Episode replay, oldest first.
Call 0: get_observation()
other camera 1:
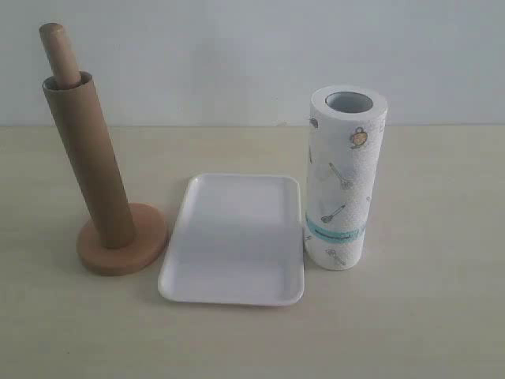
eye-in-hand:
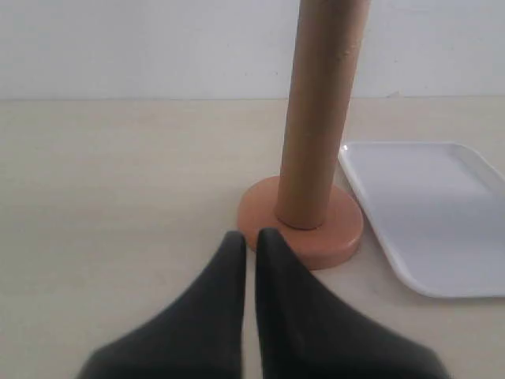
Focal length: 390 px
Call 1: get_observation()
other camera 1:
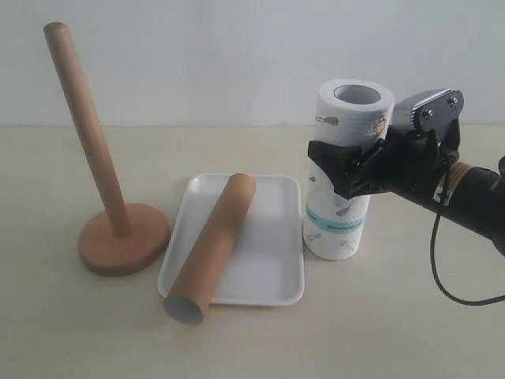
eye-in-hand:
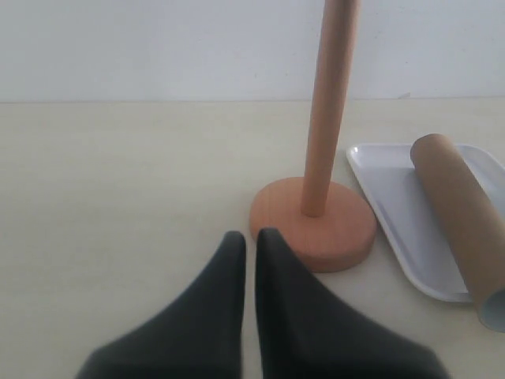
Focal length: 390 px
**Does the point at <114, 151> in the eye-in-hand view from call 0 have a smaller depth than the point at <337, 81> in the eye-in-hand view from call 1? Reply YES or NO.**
NO.

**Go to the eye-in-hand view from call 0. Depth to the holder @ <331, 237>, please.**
Around 36.3 cm.

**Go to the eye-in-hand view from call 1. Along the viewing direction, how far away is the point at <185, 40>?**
Around 61.0 cm.

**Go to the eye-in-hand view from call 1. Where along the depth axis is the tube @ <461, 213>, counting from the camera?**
Around 35.6 cm.

